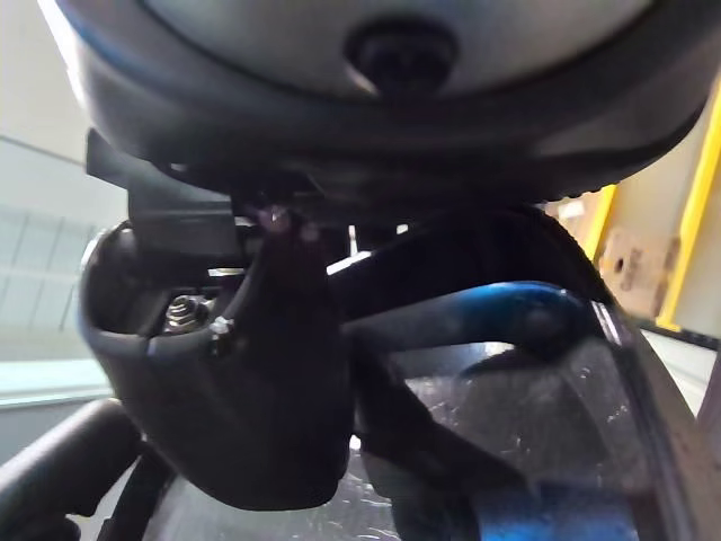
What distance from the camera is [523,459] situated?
0.062 m

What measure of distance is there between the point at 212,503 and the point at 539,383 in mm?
83

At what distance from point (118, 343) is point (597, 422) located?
0.248 ft

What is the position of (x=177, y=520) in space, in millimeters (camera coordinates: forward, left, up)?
(84, 47, -61)

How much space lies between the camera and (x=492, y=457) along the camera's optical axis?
2.55 inches

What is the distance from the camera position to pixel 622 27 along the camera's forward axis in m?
0.038

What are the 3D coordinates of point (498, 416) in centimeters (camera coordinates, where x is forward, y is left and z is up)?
(6.7, -2.6, -2.8)

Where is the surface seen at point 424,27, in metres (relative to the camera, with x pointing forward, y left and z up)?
(0.036, -0.006, 0.026)

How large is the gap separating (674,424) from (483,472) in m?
0.032

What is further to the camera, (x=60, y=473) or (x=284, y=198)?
(x=60, y=473)

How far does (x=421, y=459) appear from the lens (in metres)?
0.071

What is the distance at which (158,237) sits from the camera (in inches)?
2.07

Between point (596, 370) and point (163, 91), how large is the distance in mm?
78

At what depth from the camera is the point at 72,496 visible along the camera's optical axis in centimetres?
7.4

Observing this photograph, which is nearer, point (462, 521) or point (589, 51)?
point (589, 51)

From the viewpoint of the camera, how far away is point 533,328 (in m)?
0.070

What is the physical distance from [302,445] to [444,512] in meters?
0.031

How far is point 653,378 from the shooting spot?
0.182 ft

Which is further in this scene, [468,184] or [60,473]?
[60,473]

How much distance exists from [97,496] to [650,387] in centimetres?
11.6

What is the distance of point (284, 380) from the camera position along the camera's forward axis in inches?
2.18
